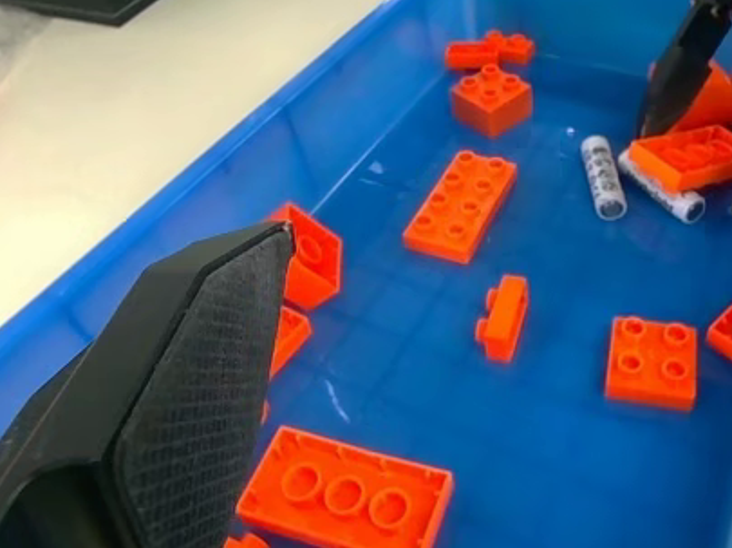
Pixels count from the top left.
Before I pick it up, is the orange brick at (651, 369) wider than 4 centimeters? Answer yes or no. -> No
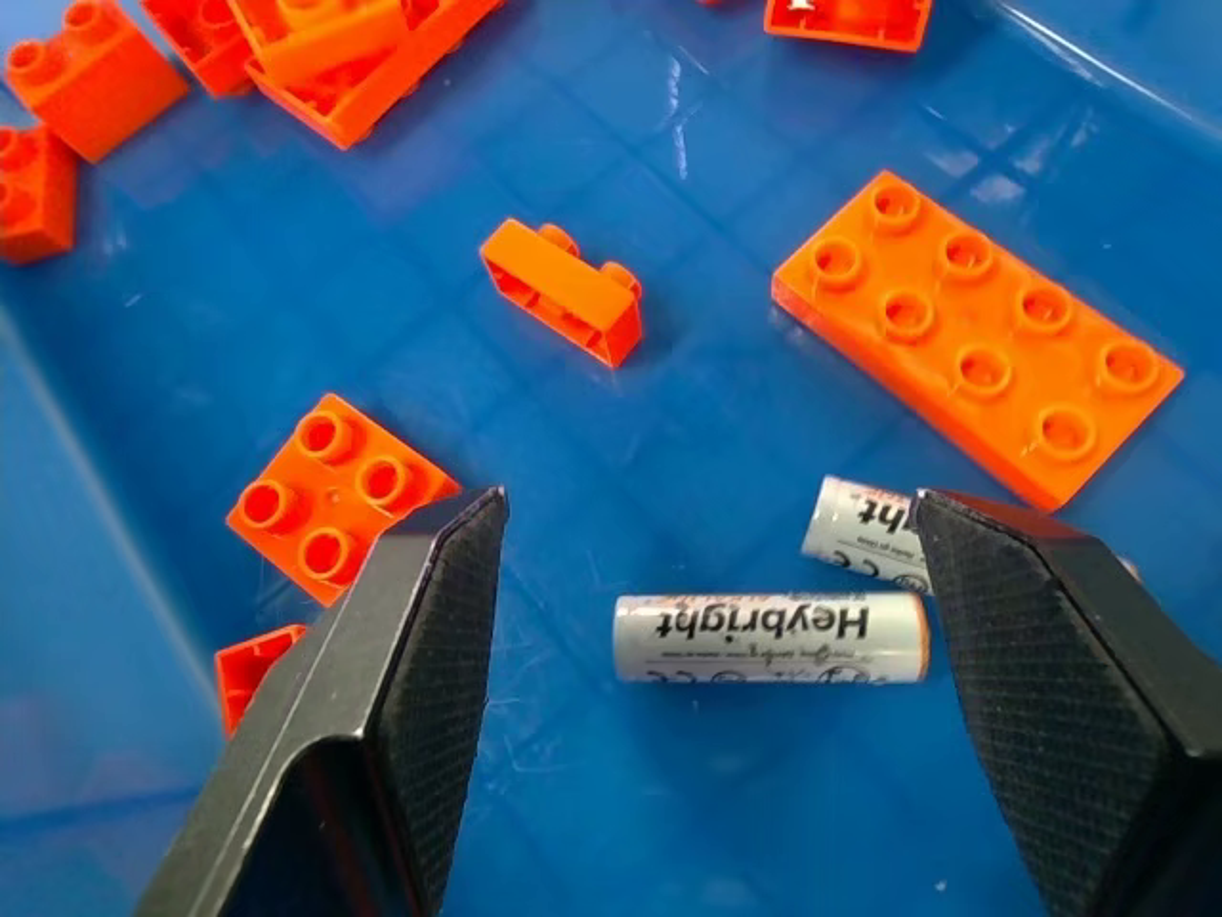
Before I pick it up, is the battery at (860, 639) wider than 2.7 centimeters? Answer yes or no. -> No
